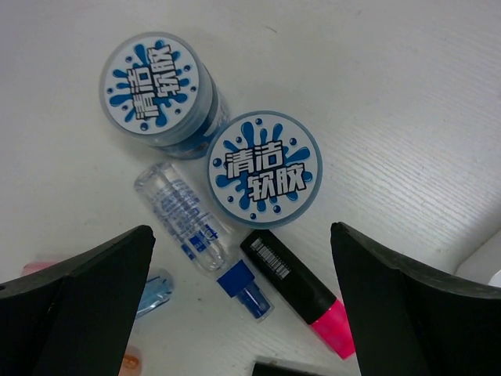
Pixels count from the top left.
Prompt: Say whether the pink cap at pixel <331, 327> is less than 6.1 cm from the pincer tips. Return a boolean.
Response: false

